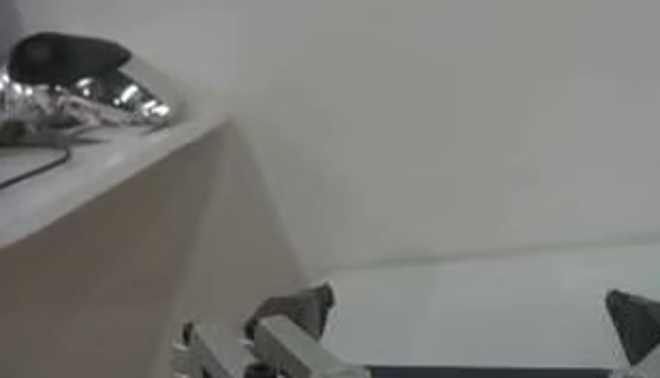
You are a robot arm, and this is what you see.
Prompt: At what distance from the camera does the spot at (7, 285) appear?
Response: Somewhere near 95.3 cm.

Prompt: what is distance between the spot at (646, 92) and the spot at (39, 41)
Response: About 61.8 cm apart.

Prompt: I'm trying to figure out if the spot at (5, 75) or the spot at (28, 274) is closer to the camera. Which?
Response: The spot at (5, 75), it seems.

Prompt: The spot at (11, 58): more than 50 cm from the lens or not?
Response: Yes

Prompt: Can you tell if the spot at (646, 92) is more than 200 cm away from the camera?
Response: No

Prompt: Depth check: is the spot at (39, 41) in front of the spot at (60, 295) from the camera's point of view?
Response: Yes

